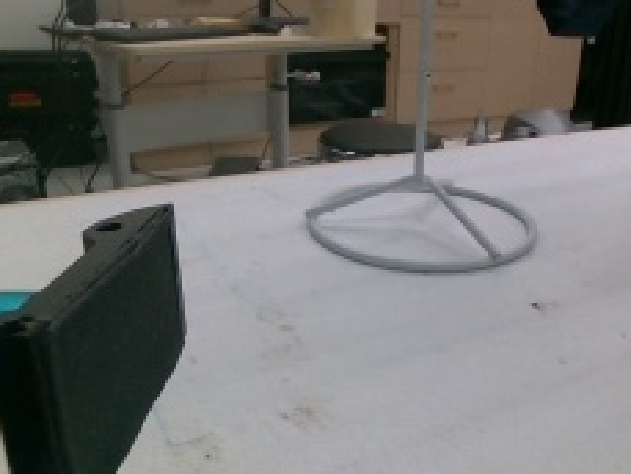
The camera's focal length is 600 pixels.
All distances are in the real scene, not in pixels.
The direct distance between the point at (x=307, y=172) and the point at (x=433, y=119) works out to 109.5 in.
The direct distance between the point at (x=34, y=106) and the point at (x=276, y=186) works out to 95.1 in.
The direct distance between the point at (x=626, y=387) and the point at (x=106, y=467) works out to 8.0 in.
From the camera's viewpoint, the closer of the point at (x=276, y=186) and the point at (x=433, y=119) is the point at (x=276, y=186).
The z-distance from the camera to the point at (x=307, y=172) is 18.2 in.
